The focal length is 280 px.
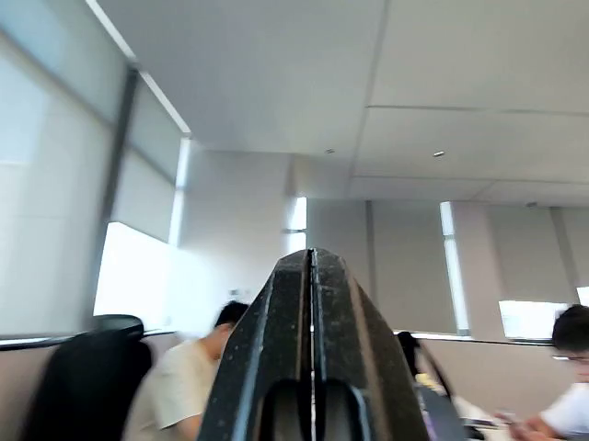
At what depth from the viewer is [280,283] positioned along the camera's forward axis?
0.226 feet

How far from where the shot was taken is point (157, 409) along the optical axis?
92.8 centimetres

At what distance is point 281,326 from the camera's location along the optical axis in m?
0.060

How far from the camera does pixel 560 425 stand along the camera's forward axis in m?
0.930

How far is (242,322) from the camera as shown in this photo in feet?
0.204

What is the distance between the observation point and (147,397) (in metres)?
0.969

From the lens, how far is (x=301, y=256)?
0.258ft

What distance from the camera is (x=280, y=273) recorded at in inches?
2.82
